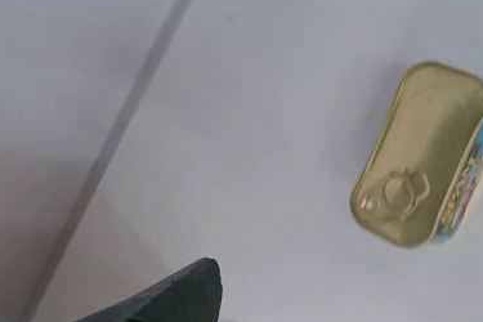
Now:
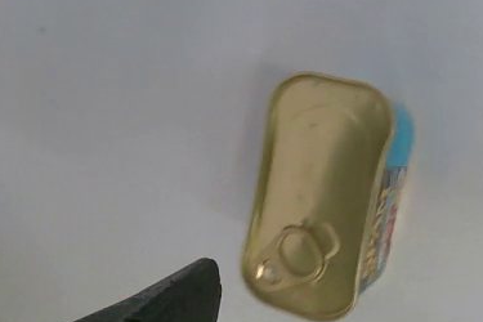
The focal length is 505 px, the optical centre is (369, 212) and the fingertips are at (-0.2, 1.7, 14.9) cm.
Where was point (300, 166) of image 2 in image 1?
[412, 128]
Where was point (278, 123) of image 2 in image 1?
[404, 94]
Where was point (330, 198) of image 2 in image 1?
[429, 156]
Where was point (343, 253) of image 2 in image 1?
[430, 198]
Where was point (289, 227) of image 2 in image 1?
[393, 172]
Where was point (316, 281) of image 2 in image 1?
[405, 216]
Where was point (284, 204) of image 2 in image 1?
[393, 154]
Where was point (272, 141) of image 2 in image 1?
[396, 106]
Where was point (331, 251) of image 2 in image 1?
[422, 195]
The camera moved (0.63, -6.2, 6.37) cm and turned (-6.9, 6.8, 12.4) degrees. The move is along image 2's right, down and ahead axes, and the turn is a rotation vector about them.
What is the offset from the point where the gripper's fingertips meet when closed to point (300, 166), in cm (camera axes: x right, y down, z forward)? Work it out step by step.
Same point in image 1: (412, 128)
Lens distortion: small
Corrected for the turn = (412, 128) rotated by (6.9, -6.8, -12.4) degrees = (326, 63)
Parallax in y = 63 − 166 = -103 px
Pixels from centre = 63 − 212 = -149 px
Depth = (focal length × move down − pixels from centre × move ahead) / parallax = (505 × (-6.2) − (-149) × 6.37) / (-103) = (-3131 − (-949.13)) / (-103) = -2181.87 / (-103) = 21.2 cm
Right of the camera = (x − centre x) × depth / focal length = (300 − 369) × 21.2 / 505 = -2.9 cm
Down from the camera = (y − centre y) × depth / focal length = (166 − 212) × 21.2 / 505 = -1.9 cm
From the fingertips = (right, down, depth) − fingertips = (-2.9, -1.9, 21.2) − (-0.2, 1.7, 14.9) = (-2.7, -3.6, 6.3) cm
If I closed now, would that point be between the fingertips? no
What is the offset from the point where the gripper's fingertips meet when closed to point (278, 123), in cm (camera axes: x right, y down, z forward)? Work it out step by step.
Same point in image 1: (404, 94)
Lens distortion: small
Corrected for the turn = (404, 94) rotated by (6.9, -6.8, -12.4) degrees = (311, 29)
Parallax in y = 29 − 123 = -94 px
Pixels from centre = 29 − 212 = -183 px
Depth = (focal length × move down − pixels from centre × move ahead) / parallax = (505 × (-6.2) − (-183) × 6.37) / (-94) = (-3131 − (-1165.71)) / (-94) = -1965.29 / (-94) = 20.9 cm
Right of the camera = (x − centre x) × depth / focal length = (278 − 369) × 20.9 / 505 = -3.8 cm
Down from the camera = (y − centre y) × depth / focal length = (123 − 212) × 20.9 / 505 = -3.7 cm
From the fingertips = (right, down, depth) − fingertips = (-3.8, -3.7, 20.9) − (-0.2, 1.7, 14.9) = (-3.6, -5.4, 6.0) cm
If I closed now, would that point be between the fingertips? no
